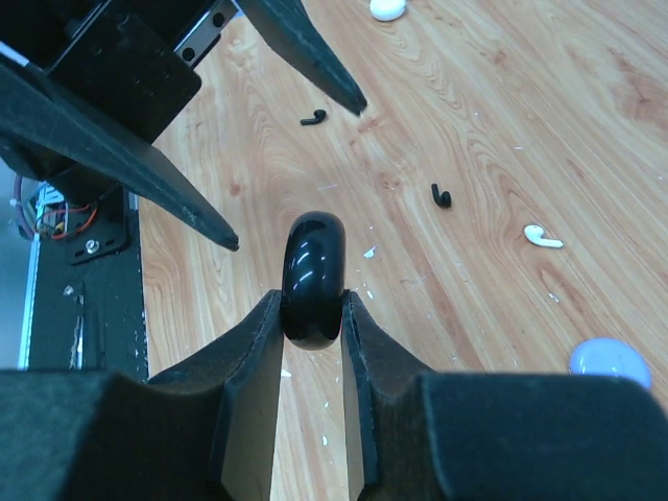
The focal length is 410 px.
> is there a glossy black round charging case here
yes
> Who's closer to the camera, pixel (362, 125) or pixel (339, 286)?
pixel (339, 286)
